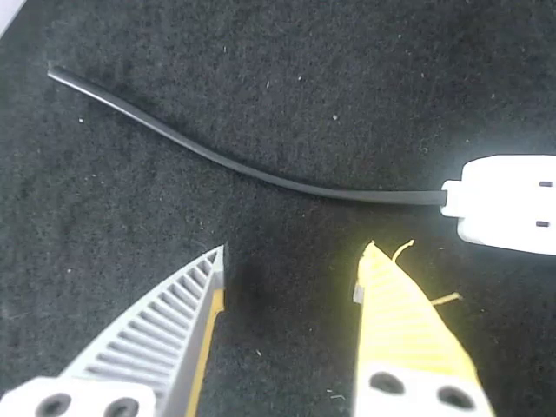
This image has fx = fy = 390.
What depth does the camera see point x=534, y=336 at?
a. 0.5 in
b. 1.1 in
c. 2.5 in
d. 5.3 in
d.
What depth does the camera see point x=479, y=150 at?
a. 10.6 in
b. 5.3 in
b.
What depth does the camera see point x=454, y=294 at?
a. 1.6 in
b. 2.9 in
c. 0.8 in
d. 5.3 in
d.
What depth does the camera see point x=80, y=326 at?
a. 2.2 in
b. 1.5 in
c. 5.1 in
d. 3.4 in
c.
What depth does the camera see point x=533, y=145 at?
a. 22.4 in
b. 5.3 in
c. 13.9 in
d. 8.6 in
b.
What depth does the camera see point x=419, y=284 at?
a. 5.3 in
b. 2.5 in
a.
